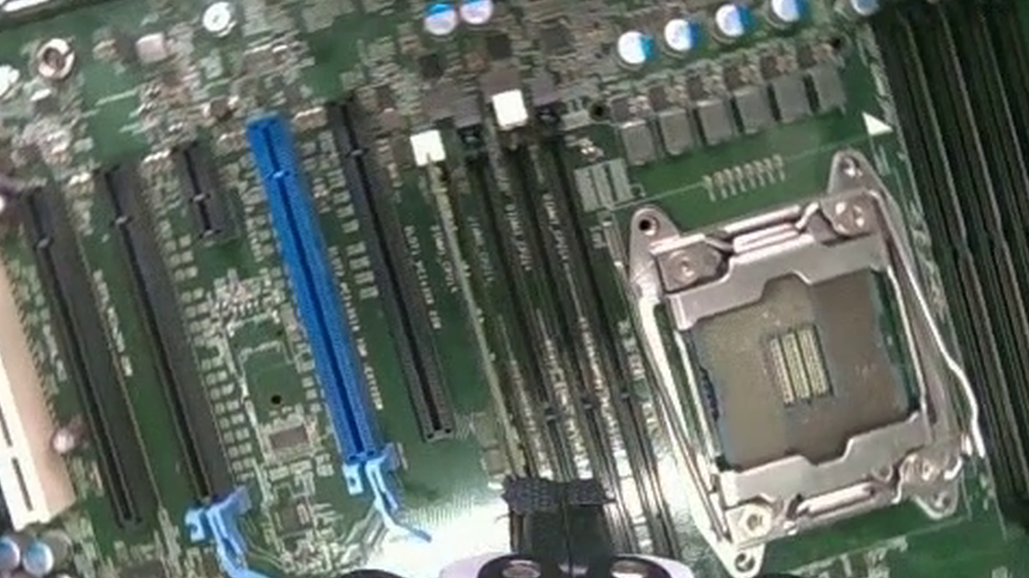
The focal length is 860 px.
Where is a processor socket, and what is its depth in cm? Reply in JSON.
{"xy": [795, 348], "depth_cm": 22.6}
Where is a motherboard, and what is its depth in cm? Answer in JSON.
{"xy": [650, 181], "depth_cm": 22.6}
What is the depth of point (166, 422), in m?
0.222
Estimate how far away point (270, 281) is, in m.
0.224
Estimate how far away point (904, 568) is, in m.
0.231
